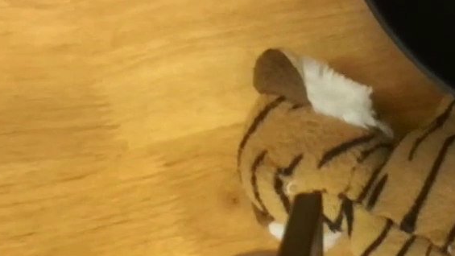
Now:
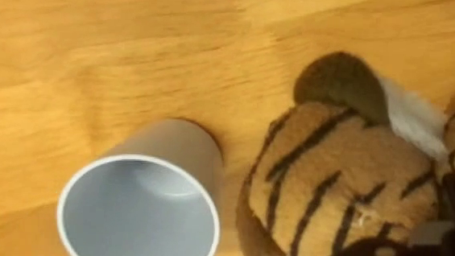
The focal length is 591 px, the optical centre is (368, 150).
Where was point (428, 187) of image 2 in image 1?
moved
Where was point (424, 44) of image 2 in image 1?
hidden
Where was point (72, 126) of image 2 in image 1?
out of view
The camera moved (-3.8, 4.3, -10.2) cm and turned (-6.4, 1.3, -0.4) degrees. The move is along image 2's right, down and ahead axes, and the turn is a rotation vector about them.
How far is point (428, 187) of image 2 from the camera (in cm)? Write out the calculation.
Match in image 1: it moved, so can't triangulate
Depth by eye ≈ 17.0 cm
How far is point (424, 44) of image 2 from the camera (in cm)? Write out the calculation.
Match in image 1: hidden, so can't triangulate
Depth by eye ≈ 35.7 cm
